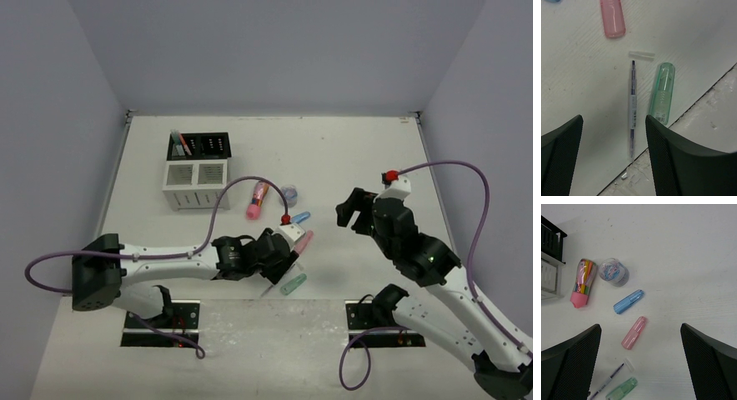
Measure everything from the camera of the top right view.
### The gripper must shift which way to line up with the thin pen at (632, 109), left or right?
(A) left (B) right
B

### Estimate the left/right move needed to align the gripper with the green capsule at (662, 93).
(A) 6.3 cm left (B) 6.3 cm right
B

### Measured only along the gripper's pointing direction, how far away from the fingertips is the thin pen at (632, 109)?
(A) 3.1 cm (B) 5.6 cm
B

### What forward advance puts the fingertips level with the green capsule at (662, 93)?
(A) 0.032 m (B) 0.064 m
B

